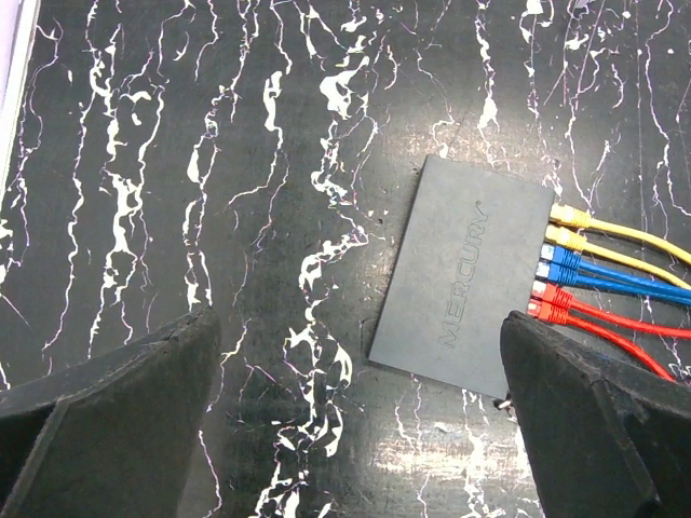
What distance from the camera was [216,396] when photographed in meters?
0.347

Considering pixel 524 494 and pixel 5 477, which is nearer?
pixel 5 477

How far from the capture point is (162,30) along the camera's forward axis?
1.310ft

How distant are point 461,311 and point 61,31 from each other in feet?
1.316

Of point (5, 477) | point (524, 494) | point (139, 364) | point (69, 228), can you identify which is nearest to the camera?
point (5, 477)

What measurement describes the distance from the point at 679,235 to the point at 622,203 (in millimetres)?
51

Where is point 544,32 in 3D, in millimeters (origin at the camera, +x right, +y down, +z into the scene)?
(170, -193, 389)

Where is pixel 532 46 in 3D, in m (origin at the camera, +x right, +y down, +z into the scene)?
(0.159, -0.179, 0.387)

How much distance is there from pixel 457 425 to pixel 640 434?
0.283 meters

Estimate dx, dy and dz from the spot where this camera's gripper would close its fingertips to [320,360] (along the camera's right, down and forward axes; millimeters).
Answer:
(-23, 57, 200)

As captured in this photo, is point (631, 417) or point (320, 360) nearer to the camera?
point (631, 417)

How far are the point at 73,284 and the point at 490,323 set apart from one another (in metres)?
0.314

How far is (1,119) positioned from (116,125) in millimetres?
93

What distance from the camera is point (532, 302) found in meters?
0.334

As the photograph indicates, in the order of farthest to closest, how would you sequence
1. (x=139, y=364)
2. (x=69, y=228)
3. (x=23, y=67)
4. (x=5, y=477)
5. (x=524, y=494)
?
(x=23, y=67)
(x=69, y=228)
(x=524, y=494)
(x=139, y=364)
(x=5, y=477)

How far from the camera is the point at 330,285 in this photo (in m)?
0.358

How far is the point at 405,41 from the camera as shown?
391 millimetres

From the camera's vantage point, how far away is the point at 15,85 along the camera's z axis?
0.394 meters

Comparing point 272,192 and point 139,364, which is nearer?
point 139,364

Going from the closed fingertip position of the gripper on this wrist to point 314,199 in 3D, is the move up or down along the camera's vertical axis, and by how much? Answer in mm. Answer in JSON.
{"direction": "up", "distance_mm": 66}

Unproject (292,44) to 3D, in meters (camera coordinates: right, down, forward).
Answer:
(-0.044, -0.179, 0.393)

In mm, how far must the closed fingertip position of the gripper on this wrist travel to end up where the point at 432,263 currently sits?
193

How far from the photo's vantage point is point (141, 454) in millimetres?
100

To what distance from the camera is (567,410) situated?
9.9cm

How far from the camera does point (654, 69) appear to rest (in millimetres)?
380

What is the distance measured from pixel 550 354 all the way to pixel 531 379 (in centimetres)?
1.5

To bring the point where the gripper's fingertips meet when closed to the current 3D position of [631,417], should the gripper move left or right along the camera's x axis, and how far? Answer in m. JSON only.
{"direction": "right", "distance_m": 0.043}
